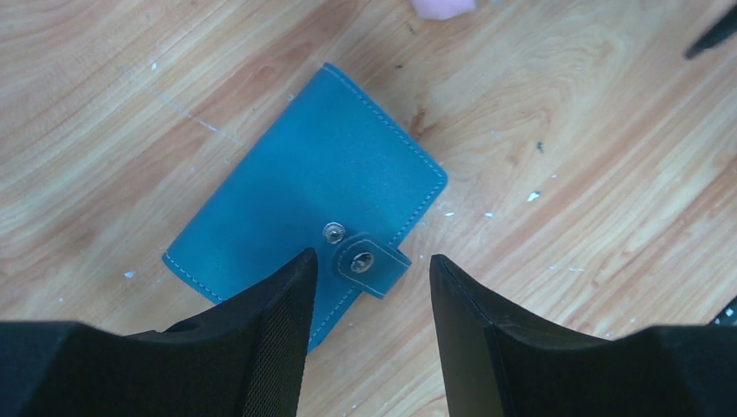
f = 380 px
pointing line of jaws within 0.01 m of the teal-blue leather card holder at (x=334, y=186)
Reply YES or NO. -> NO
How far in front of the end effector tip, along its axis, is the teal-blue leather card holder at (x=334, y=186)? No need to be exact. -> Moving straight along its axis, the tool tip reaches the level of the teal-blue leather card holder at (x=334, y=186) after 0.03 m.
